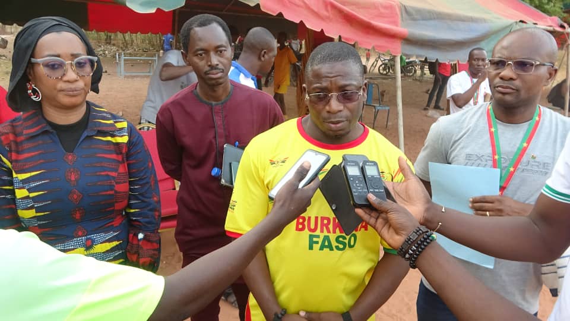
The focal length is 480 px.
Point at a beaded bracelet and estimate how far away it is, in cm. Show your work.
Location: (421, 248)
Edges: (409, 267), (432, 232)
Size in the image = √((432 - 409)² + (267 - 232)²) = 42 px
Physical size ≈ 7.8 cm
Depth = focal length × physical size / size in the image = 480 × 7.8 / 42 = 89.1 cm
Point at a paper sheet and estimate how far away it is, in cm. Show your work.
Location: (458, 199)
Edges: (458, 166), (469, 261)
Size in the image = √((469 - 458)² + (261 - 166)²) = 96 px
Physical size ≈ 24.0 cm
Depth = focal length × physical size / size in the image = 480 × 24.0 / 96 = 120.0 cm
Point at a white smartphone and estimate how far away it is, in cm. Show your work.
Location: (312, 172)
Edges: (269, 195), (326, 154)
Size in the image = √((326 - 269)² + (195 - 154)²) = 70 px
Physical size ≈ 15.1 cm
Depth = focal length × physical size / size in the image = 480 × 15.1 / 70 = 103.5 cm
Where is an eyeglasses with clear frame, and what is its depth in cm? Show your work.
Location: (61, 66)
Edges: (31, 62), (96, 66)
Size in the image = √((96 - 31)² + (66 - 62)²) = 65 px
Physical size ≈ 15.5 cm
Depth = focal length × physical size / size in the image = 480 × 15.5 / 65 = 114.5 cm
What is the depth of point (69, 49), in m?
1.143
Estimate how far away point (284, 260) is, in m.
1.099
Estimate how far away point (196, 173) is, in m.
1.486
